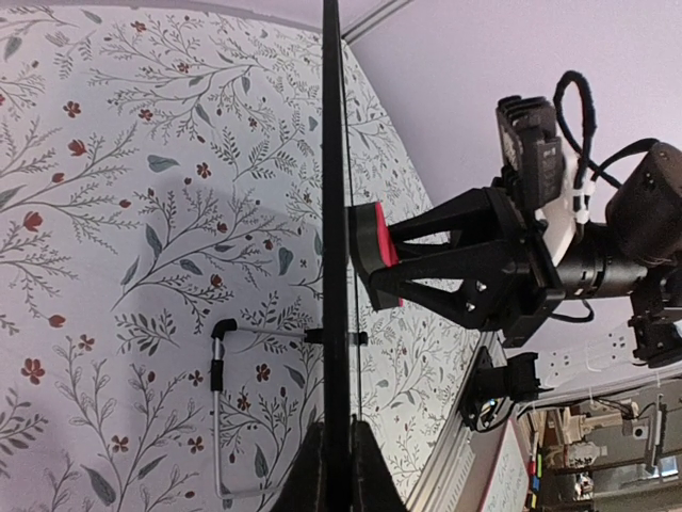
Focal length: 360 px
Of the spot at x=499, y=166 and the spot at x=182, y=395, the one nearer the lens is the spot at x=182, y=395.
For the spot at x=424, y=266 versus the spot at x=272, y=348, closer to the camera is the spot at x=424, y=266.
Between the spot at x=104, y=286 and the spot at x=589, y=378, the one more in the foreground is the spot at x=104, y=286.
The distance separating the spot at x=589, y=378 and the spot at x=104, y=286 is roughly 967 mm.
